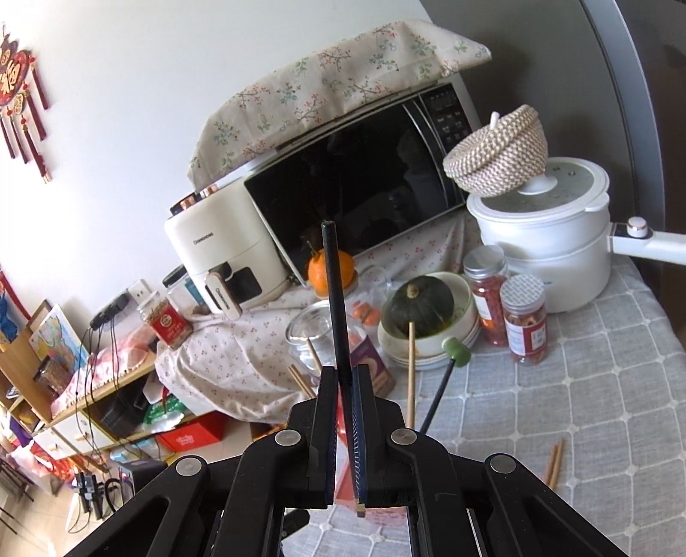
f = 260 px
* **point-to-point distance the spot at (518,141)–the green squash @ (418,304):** 27.4 cm.
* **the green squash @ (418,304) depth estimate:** 45.5 cm.
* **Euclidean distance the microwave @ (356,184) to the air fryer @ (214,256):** 35.2 cm.
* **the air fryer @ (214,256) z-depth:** 66.8 cm.
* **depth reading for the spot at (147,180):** 82.0 cm.
